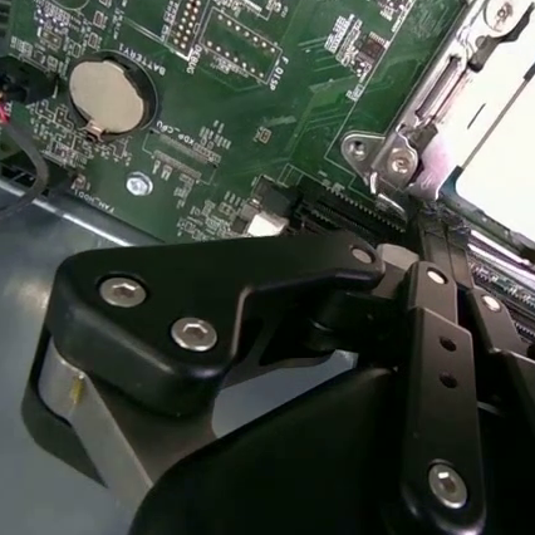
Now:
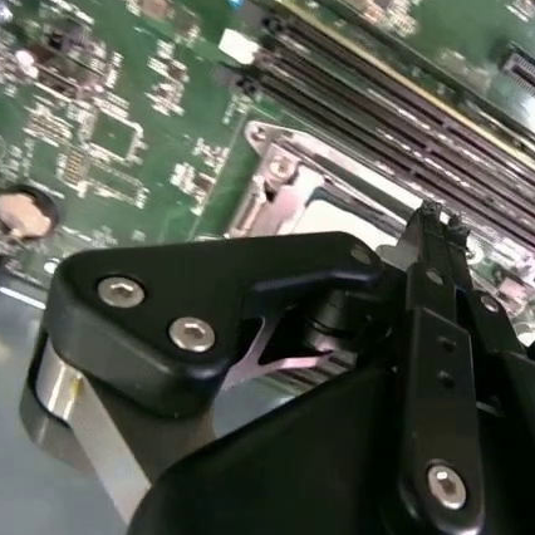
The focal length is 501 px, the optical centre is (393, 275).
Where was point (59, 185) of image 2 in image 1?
[162, 53]
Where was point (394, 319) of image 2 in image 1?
on the gripper
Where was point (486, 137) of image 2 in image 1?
out of view
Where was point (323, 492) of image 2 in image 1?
on the gripper
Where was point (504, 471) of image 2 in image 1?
on the gripper
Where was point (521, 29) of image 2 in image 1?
out of view
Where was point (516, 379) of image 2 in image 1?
on the gripper
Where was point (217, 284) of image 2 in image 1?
on the gripper
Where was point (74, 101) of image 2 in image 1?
out of view
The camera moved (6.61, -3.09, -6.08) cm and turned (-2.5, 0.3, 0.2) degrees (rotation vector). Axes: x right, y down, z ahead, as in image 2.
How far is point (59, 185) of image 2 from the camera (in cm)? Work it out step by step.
Match in image 1: (162, 53)
Lens distortion: small
Corrected for the turn = (162, 53) rotated by (2.5, -0.3, -0.2) degrees = (153, 27)
Parallax in y = 27 - 185 = -158 px
Pixels from centre = 27 - 275 = -248 px
Depth = (focal length · move down - pixels from centre · move ahead) / parallax = (501 · (-3.09) - (-248) · (-6.08)) / (-158) = (-1548.09 - 1507.84) / (-158) = -3055.93 / (-158) = 19.3 cm
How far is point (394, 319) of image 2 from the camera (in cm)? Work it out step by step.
Match in image 1: it moves with the camera, so can't triangulate
Depth ≈ 10.8 cm
